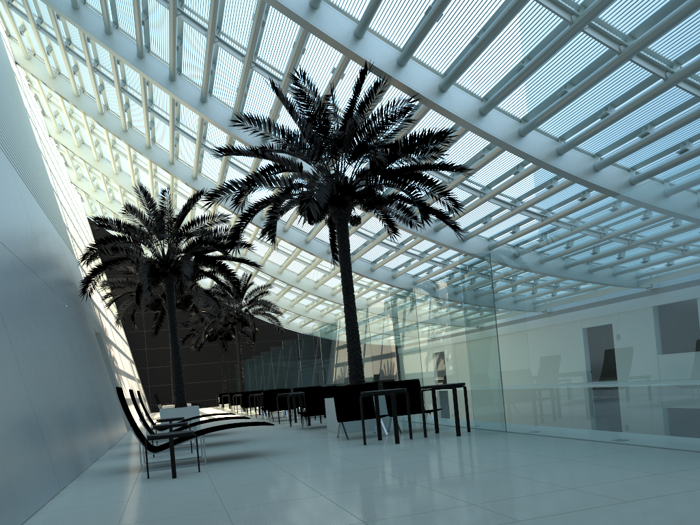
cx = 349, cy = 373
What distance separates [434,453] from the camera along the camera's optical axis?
7123mm

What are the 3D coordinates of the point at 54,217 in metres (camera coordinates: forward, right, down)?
(16.54, -8.21, -4.34)

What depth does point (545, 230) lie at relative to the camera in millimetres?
7499

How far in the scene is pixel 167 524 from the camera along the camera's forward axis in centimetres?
449

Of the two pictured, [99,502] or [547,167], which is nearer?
[99,502]

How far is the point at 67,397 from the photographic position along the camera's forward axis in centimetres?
918

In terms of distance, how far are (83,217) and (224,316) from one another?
42.6 ft

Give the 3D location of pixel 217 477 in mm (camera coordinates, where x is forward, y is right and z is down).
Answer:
(6746, -1505, 1178)

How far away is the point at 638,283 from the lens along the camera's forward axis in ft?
20.0

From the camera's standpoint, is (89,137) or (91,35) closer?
(91,35)

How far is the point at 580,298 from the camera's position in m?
6.97

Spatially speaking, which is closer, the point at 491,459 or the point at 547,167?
the point at 491,459

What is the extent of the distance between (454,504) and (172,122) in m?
18.0

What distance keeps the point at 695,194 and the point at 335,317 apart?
3129cm

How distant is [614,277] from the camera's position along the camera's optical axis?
6.42m

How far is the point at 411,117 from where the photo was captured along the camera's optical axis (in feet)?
43.1

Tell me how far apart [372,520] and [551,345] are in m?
4.48

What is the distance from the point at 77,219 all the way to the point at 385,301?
2029cm

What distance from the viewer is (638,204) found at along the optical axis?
19.8ft

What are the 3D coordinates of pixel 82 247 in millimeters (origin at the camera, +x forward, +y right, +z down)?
(24337, -10929, -5157)

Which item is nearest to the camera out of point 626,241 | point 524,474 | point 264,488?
point 524,474

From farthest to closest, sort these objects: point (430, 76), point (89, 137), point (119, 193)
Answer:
point (119, 193)
point (89, 137)
point (430, 76)

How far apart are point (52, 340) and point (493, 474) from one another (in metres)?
7.44
